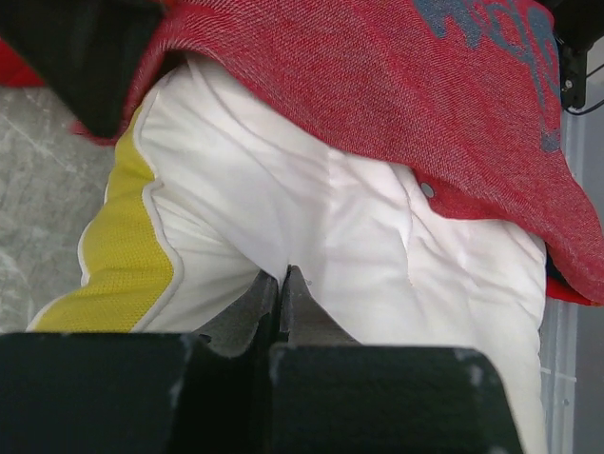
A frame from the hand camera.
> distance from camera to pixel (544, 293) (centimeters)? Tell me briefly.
I'd estimate 27.5 centimetres.
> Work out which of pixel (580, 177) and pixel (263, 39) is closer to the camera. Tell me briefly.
Should be pixel (263, 39).
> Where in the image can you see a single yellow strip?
(122, 256)
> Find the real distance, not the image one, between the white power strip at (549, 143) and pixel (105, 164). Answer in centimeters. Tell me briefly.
I can't spot any white power strip.
